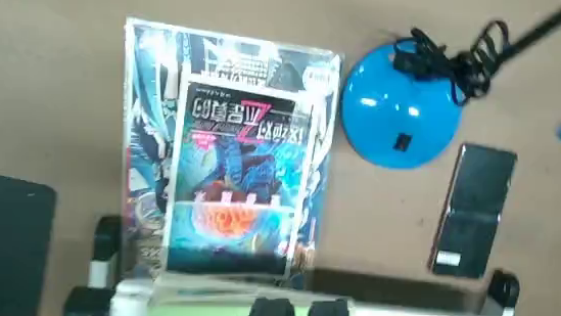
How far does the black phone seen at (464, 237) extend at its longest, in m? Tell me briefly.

I'd say 0.165 metres.

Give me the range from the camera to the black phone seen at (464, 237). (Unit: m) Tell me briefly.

It's roughly 0.491 metres from the lens.

